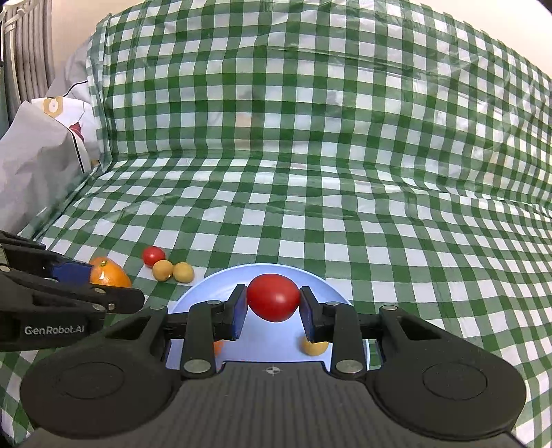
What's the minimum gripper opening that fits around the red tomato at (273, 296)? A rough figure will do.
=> About 3 cm.
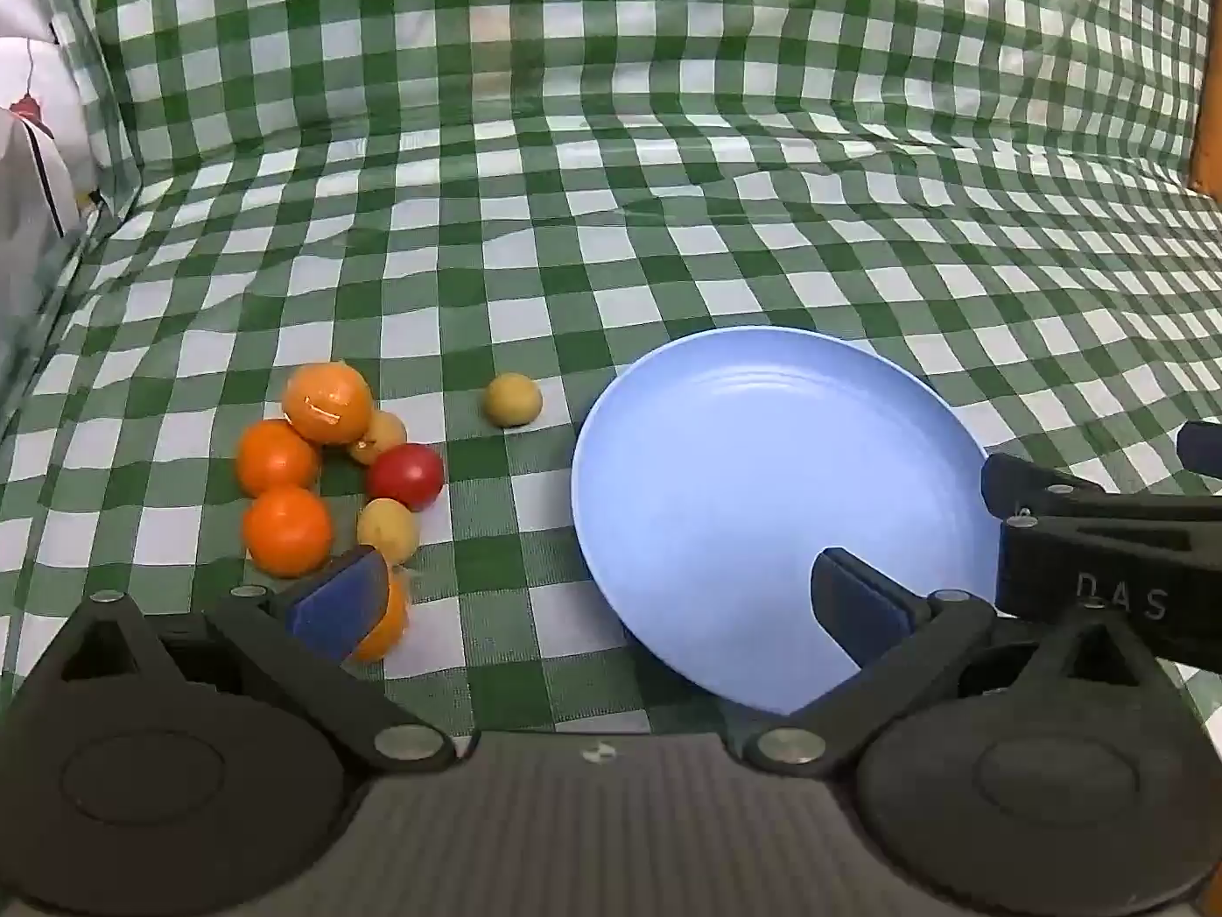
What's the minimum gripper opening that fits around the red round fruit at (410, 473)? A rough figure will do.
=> About 3 cm.
